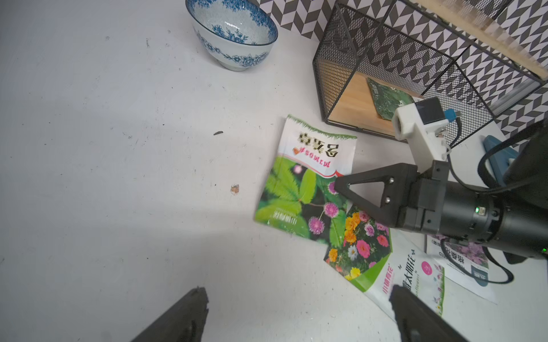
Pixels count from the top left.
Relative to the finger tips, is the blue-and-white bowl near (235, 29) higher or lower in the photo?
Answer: higher
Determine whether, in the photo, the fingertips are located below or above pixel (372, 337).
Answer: above
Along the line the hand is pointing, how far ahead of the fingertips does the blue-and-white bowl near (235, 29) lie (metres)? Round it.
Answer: 0.31m
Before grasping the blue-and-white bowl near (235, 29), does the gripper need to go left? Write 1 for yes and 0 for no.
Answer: 1
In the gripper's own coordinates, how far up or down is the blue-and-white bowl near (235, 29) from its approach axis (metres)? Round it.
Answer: up 0.15m
